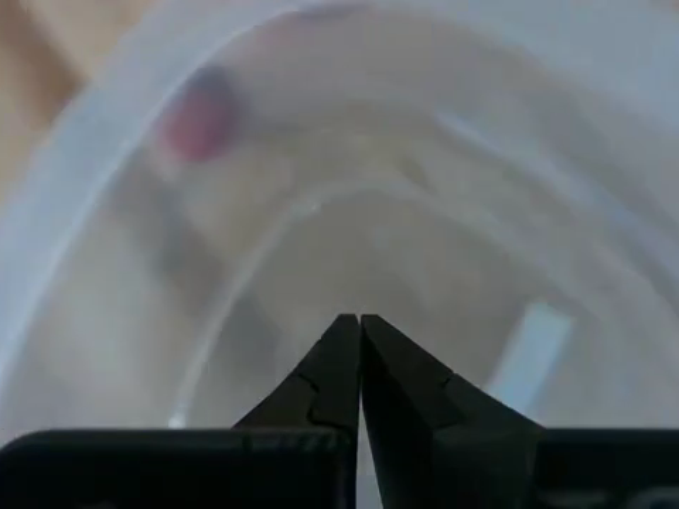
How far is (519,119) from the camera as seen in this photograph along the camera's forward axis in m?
0.113

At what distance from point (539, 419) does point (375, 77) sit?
3.72 inches

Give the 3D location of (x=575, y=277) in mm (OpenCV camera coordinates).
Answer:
(59, 6, 116)

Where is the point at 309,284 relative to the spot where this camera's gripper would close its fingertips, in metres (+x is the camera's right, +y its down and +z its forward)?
(-0.014, -0.013, 0.003)

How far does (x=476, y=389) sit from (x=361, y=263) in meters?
0.049

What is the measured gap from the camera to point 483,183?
0.115m

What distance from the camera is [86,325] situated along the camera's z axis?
0.117 m

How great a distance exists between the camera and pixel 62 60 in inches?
4.31

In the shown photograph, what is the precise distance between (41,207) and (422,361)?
99 mm

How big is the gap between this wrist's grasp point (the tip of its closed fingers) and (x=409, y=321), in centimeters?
1.1

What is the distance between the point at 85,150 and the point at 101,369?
57 millimetres

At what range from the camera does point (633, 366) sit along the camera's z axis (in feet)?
0.381

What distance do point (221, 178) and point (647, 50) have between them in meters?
0.109

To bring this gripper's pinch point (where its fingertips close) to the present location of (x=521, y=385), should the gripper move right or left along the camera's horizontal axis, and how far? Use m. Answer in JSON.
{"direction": "right", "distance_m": 0.038}

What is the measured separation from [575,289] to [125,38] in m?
0.127

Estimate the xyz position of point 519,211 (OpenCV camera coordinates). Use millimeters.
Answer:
(45, -11, 115)

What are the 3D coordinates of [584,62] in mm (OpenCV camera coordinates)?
(59, -46, 112)

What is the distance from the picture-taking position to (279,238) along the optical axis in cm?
11.3

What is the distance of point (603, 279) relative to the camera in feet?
0.380

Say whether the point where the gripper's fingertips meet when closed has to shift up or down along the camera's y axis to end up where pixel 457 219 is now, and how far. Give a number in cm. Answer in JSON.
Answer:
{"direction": "up", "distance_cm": 2.9}

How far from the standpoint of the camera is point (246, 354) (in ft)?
0.379

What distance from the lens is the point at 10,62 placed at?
0.109 metres
